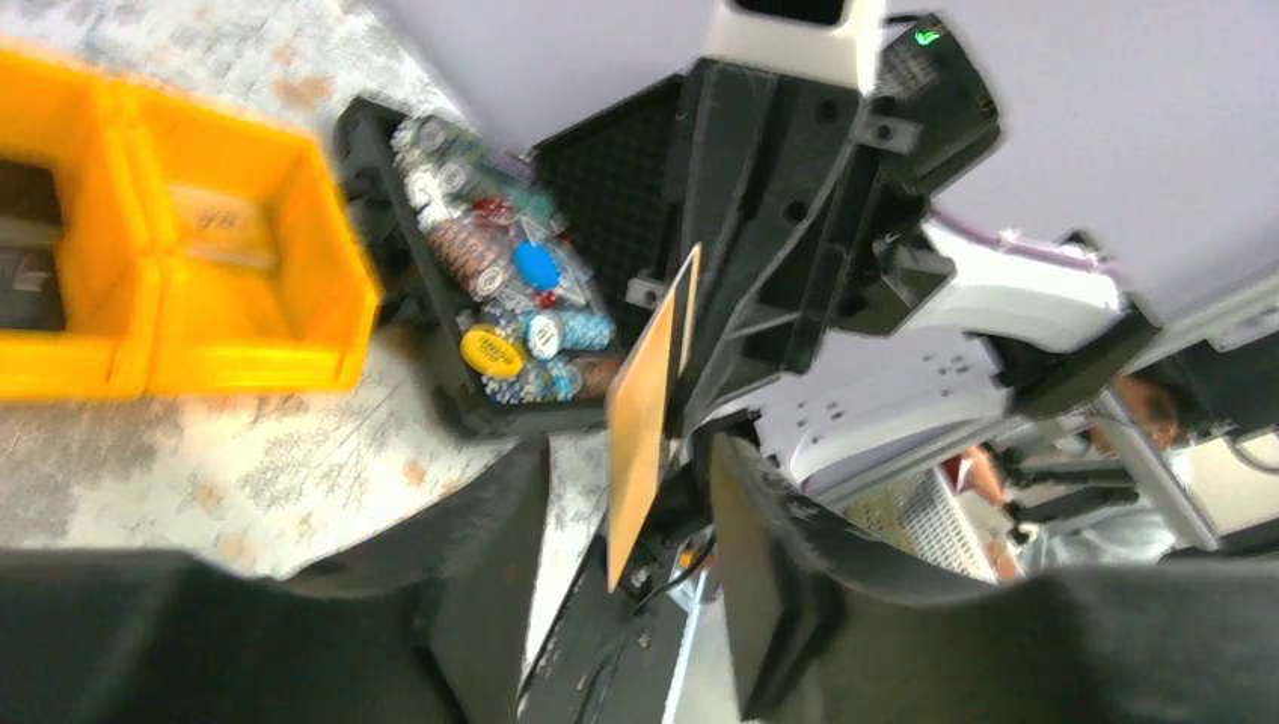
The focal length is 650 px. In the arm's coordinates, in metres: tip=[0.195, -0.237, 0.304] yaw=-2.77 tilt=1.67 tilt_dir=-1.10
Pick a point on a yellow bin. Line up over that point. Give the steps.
Yellow bin: at (86, 362)
Spot straight below the gripper: (633, 450)
Error right in the picture ≈ -0.127 m
Error up in the picture ≈ 0.136 m
Picture right, in the arm's axes = (cos(yaw), sin(yaw)) = (cos(-2.77), sin(-2.77)) = (-0.932, -0.363)
Picture up, in the arm's axes = (-sin(yaw), cos(yaw)) = (0.363, -0.932)
Move = error right · picture right + error up · picture up = -0.127 · (-0.932, -0.363) + 0.136 · (0.363, -0.932) = (0.168, -0.081) m
Goal = tip + move = (0.195, -0.237) + (0.168, -0.081) = (0.363, -0.318) m
Length of the move = √(0.168² + (-0.081)²) = 0.187 m
Lined up before moving (within 0.02 m)? 0.187 ≥ 0.02, so no
